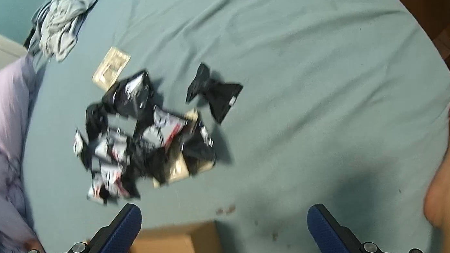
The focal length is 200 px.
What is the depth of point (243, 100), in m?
0.234
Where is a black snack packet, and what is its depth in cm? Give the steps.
Location: (219, 94)
Edges: (191, 82), (232, 105)
Size in the image = sqrt((232 - 191)**2 + (105 - 82)**2) = 47 px
Actual size ~ 5.6 cm
Distance from the camera = focal length * actual size / size in the image = 200 * 5.6 / 47 = 23.8 cm
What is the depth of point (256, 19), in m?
0.240
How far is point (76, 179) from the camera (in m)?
0.326
